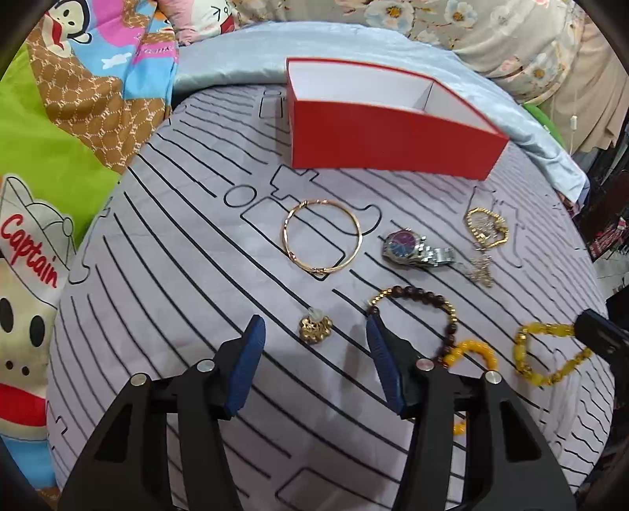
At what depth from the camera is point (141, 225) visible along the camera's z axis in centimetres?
15.5

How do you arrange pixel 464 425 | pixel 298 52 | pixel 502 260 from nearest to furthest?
pixel 464 425
pixel 502 260
pixel 298 52

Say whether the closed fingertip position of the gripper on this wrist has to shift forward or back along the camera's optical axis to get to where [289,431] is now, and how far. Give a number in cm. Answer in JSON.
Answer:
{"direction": "back", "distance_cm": 3.0}

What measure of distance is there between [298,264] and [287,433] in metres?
0.101

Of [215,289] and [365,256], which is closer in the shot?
[215,289]

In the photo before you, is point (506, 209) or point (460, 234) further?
point (506, 209)

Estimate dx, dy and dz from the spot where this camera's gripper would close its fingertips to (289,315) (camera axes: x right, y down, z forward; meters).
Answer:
(-0.014, 0.000, 0.005)

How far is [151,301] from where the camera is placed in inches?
5.02

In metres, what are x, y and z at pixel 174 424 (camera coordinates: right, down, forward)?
(-0.078, 0.094, 0.093)

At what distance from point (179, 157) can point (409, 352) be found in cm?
24.7

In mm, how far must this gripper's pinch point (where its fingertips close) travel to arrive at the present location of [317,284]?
24

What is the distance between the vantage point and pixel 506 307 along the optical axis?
0.483 ft

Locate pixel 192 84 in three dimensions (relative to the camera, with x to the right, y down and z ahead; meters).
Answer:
(-0.200, -0.279, 0.284)

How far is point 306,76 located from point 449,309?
1.068 feet

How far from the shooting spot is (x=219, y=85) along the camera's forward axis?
1.020 feet

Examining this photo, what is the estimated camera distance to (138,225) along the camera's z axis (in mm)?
154

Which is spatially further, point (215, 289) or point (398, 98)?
point (398, 98)

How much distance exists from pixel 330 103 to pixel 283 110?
0.145m

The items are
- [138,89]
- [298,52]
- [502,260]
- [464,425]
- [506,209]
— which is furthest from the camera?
[298,52]

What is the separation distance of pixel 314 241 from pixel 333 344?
0.226 ft

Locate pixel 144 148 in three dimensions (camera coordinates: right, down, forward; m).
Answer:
(-0.198, -0.124, 0.209)

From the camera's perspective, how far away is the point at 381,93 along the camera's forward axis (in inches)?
11.21

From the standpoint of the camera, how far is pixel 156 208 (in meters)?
0.165

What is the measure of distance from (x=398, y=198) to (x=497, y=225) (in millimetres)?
114

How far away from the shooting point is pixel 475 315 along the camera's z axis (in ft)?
0.469

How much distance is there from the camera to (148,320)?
4.76 inches

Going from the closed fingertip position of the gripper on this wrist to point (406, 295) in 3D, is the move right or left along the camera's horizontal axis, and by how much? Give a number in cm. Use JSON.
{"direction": "right", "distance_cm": 5.9}
